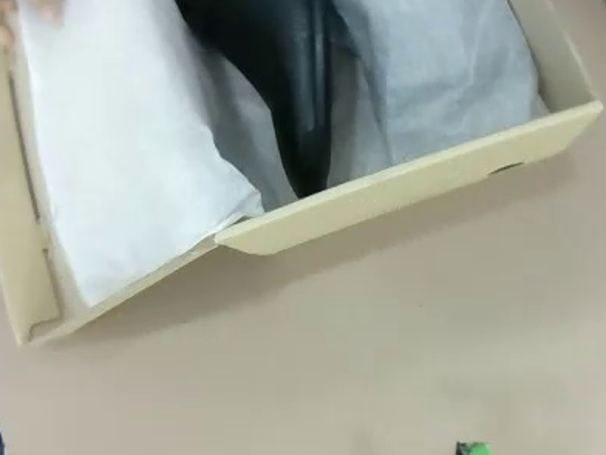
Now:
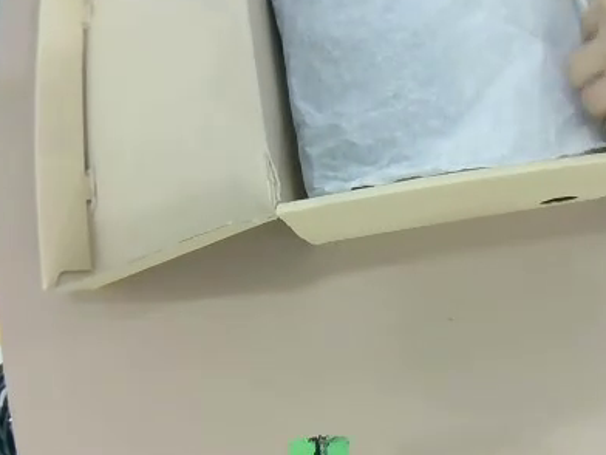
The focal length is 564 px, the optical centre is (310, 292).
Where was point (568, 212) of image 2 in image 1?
[521, 176]
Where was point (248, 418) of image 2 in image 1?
[241, 433]
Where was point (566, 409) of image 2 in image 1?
[552, 374]
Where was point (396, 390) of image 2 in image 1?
[379, 383]
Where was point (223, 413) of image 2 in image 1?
[216, 432]
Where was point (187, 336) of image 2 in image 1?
[168, 363]
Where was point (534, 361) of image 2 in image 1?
[511, 332]
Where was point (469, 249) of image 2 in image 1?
[427, 231]
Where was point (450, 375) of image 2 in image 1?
[430, 359]
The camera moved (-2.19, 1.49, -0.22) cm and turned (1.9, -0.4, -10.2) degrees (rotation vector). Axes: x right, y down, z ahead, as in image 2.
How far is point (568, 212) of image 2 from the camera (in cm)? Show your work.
Same point in image 1: (521, 176)
Lens distortion: too large to triangulate
Depth by eye ≈ 34.9 cm
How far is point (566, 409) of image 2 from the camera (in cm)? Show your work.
Same point in image 1: (552, 374)
Lens distortion: too large to triangulate
Depth by eye ≈ 34.5 cm
